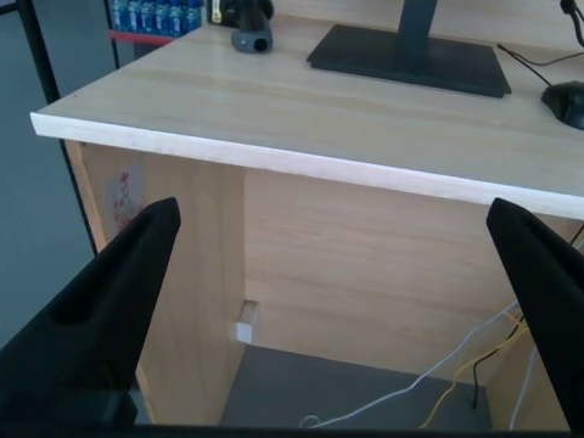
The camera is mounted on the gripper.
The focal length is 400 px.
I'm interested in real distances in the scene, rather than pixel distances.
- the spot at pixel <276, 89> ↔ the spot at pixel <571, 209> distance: 27 centimeters
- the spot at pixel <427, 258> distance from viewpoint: 86 centimeters
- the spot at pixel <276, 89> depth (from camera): 38 centimeters
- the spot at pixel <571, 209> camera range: 27 centimeters
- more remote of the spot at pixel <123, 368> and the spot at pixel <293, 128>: the spot at pixel <293, 128>
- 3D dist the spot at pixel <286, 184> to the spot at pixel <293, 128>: 50 centimeters
